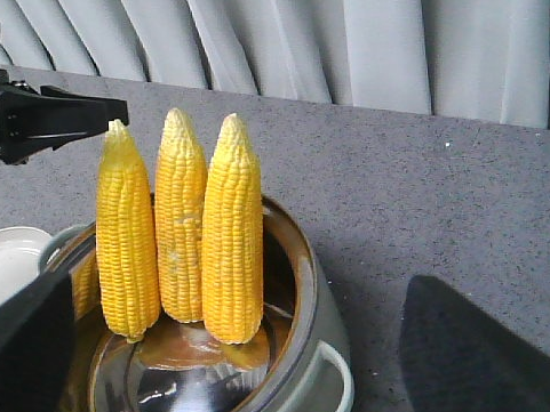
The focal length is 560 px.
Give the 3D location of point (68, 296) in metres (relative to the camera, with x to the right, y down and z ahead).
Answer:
(-0.041, 0.018, 0.110)

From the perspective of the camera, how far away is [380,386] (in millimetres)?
474

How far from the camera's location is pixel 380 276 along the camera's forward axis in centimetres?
54.8

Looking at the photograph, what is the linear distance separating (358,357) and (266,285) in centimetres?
9.9

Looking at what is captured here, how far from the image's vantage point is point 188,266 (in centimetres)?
45.3

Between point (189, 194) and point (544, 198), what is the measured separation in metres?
0.35

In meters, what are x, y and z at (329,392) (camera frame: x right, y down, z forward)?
(0.036, 0.122, 0.383)

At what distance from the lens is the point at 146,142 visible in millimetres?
797

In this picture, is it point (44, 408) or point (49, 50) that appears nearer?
point (44, 408)

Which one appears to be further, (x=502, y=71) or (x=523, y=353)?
(x=502, y=71)

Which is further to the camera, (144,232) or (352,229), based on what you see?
(352,229)

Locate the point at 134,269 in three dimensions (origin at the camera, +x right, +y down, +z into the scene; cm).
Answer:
(-11.3, 5.2, 45.3)

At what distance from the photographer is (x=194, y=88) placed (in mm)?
869

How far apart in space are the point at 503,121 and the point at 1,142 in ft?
1.72

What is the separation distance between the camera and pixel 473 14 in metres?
0.59

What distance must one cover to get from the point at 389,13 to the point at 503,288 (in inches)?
11.92

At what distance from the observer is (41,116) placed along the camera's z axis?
0.38 meters

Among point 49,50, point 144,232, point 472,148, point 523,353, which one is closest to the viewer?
point 523,353

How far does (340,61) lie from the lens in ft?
2.32

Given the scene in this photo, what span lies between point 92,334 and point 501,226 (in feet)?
1.27

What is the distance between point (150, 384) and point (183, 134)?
0.21 metres

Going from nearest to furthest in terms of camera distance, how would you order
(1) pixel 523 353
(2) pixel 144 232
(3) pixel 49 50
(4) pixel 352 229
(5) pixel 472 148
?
(1) pixel 523 353 < (2) pixel 144 232 < (4) pixel 352 229 < (5) pixel 472 148 < (3) pixel 49 50

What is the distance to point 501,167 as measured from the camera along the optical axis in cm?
61.0
